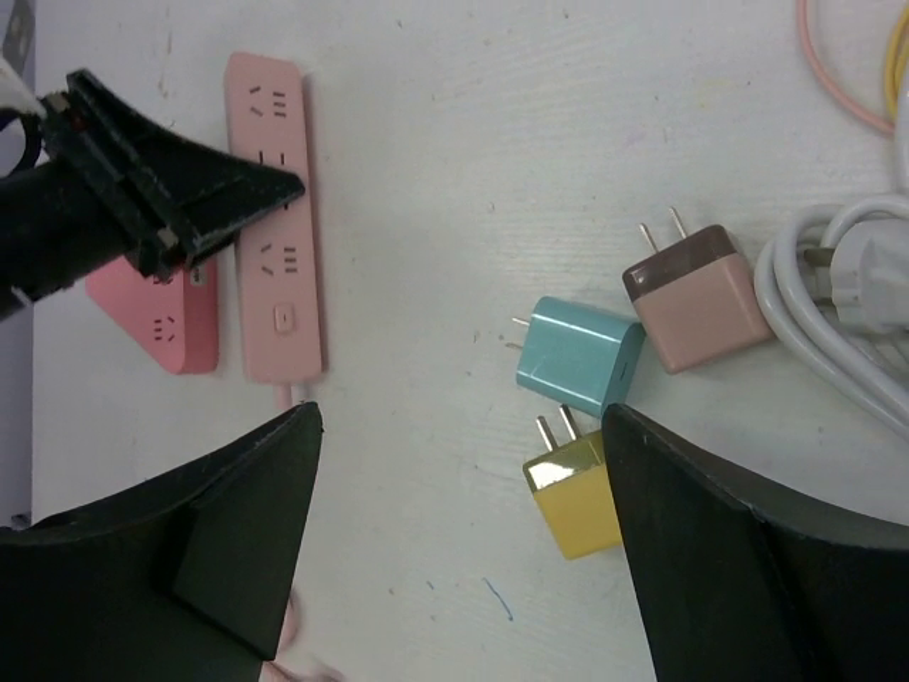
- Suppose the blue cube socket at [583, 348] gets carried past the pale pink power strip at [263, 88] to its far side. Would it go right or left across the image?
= left
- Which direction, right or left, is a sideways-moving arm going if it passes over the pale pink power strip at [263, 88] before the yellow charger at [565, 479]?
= right
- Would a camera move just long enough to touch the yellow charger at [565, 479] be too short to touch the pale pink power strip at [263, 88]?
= yes
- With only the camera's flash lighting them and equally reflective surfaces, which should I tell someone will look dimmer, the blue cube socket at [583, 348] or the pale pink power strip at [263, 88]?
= the pale pink power strip
